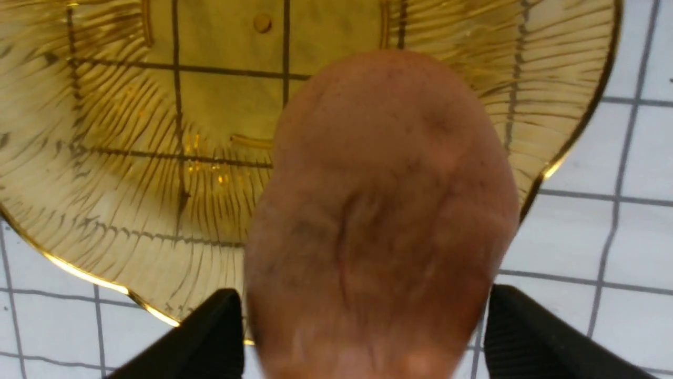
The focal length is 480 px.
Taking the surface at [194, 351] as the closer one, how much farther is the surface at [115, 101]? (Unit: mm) Around 126 mm
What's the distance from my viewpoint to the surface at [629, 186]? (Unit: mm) Around 200 mm
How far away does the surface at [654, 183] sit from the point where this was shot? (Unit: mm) Around 199 mm
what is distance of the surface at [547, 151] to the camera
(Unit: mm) Around 168 mm
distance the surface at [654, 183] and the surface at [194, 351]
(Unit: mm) Around 194 mm
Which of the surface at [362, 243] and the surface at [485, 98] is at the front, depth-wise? The surface at [362, 243]
